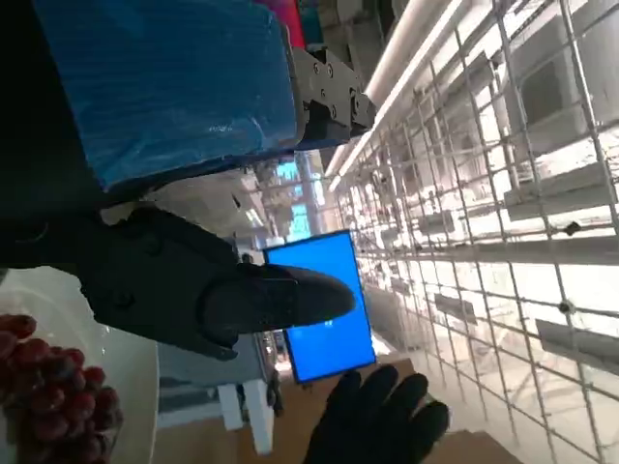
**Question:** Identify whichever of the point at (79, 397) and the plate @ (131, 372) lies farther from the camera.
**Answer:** plate @ (131, 372)

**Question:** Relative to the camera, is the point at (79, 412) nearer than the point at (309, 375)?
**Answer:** Yes.

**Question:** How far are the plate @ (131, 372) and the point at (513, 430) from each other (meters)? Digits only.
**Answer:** 4.24

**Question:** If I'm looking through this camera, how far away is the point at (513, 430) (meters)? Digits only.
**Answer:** 3.61

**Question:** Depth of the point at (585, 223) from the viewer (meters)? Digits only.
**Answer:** 2.56

